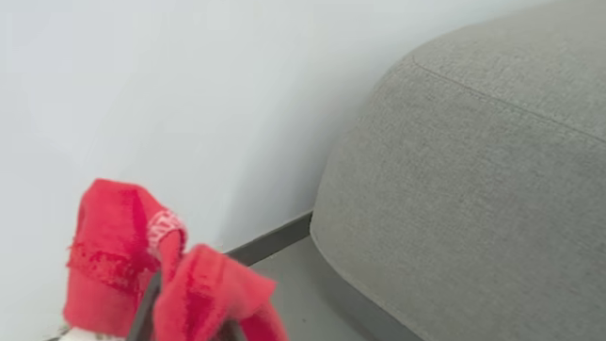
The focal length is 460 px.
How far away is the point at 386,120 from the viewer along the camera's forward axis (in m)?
0.451

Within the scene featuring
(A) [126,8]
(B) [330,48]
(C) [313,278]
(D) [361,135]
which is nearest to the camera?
(A) [126,8]

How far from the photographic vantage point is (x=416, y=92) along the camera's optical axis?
1.427 ft

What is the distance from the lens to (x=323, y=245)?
21.11 inches

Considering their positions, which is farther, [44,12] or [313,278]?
[313,278]

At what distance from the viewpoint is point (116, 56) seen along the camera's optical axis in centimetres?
35.0

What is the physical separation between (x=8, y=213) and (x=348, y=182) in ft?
1.057

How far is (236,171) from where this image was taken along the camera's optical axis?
1.743 ft

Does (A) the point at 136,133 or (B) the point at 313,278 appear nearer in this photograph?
(A) the point at 136,133

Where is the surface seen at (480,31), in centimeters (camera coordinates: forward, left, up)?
(49.2, -16.3, 12.9)

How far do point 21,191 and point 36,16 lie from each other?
0.141m

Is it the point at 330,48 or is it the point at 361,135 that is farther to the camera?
the point at 330,48

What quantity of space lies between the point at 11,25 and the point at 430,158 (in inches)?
13.37

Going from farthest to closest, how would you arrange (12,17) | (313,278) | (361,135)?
(313,278), (361,135), (12,17)

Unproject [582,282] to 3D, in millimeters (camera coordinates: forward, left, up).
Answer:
(360, -192, -79)

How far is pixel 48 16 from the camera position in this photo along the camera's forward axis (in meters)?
0.297

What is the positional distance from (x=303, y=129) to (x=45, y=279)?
342mm

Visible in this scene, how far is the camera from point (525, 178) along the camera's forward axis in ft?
1.243

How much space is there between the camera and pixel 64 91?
1.085 feet

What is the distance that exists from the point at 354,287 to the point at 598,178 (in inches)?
9.78

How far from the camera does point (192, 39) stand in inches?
15.64

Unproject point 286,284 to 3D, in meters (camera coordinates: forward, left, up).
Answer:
(0.638, 0.021, -0.158)

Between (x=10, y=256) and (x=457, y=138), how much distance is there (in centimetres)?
39.3
